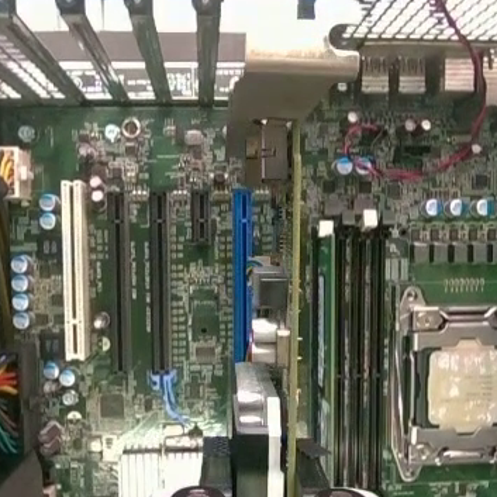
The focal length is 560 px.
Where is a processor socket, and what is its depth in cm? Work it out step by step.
Location: (462, 400)
Edges: (461, 306), (463, 463)
Apparent span = √((463 − 461)² + (463 − 306)²) = 157 px
Physical span ≈ 8.2 cm
Distance = focal length × physical span ÷ apparent span = 560 × 8.2 ÷ 157 = 29.2 cm
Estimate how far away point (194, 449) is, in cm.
28.3
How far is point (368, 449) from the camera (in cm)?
28.8
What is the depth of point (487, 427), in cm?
28.7
